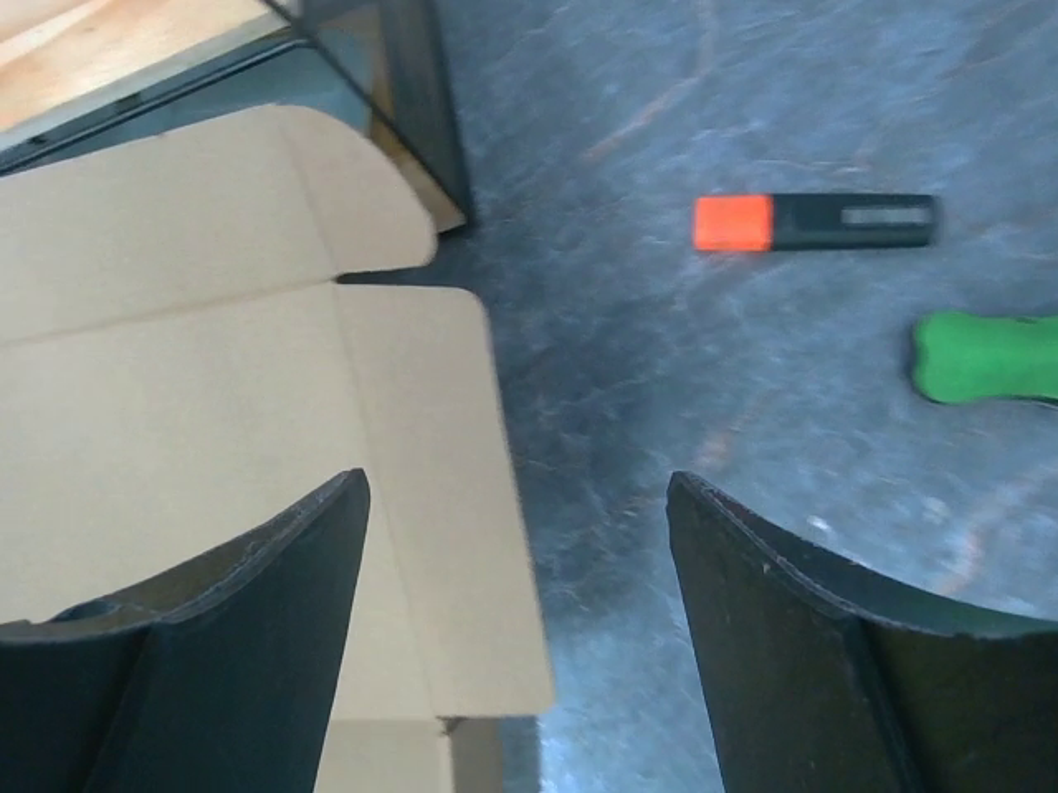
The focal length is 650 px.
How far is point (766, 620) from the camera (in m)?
0.091
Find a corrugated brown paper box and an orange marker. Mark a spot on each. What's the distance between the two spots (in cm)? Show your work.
Corrugated brown paper box: pixel (192, 379), depth ≈ 25.0 cm
Orange marker: pixel (781, 222), depth ≈ 29.8 cm
Offset across the image ≈ 25.8 cm
Depth offset = 29.8 - 25.0 = 4.8 cm
Total distance = √(offset across the image² + depth offset²) = √(25.8² + 4.8²) = 26.2 cm
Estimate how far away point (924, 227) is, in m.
0.285
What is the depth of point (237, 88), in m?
0.224
